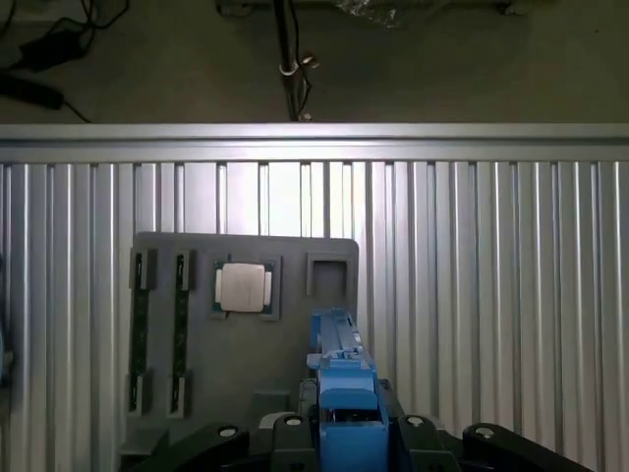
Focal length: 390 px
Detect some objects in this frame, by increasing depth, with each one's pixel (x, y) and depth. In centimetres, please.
1. gray plastic tray: [233, 360], 34.8 cm
2. black power adapter: [45, 52], 117.0 cm

